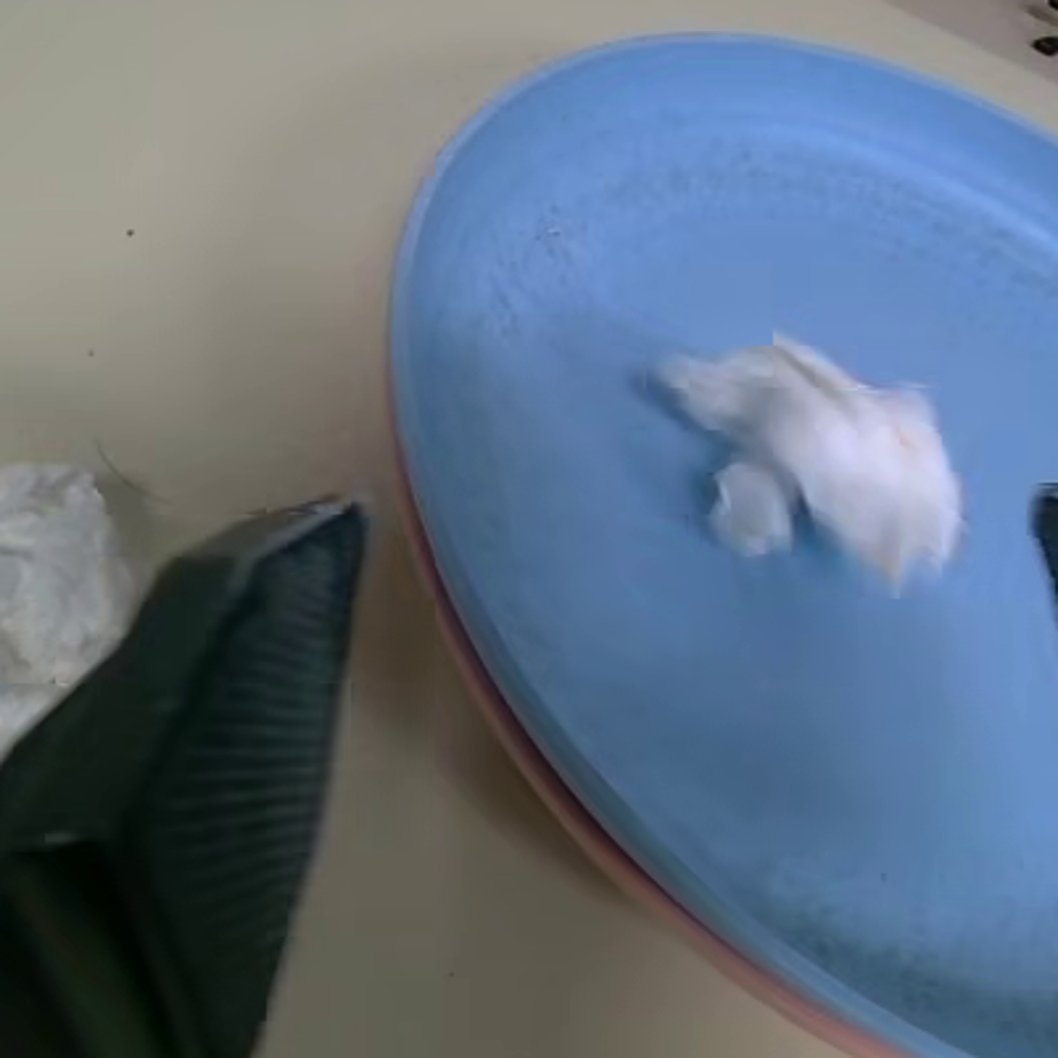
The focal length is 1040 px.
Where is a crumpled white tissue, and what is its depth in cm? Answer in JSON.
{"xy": [824, 447], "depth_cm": 16.5}
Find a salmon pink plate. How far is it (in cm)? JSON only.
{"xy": [589, 842], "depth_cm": 11.0}
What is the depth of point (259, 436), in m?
0.160
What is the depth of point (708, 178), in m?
0.205
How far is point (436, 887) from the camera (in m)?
0.129
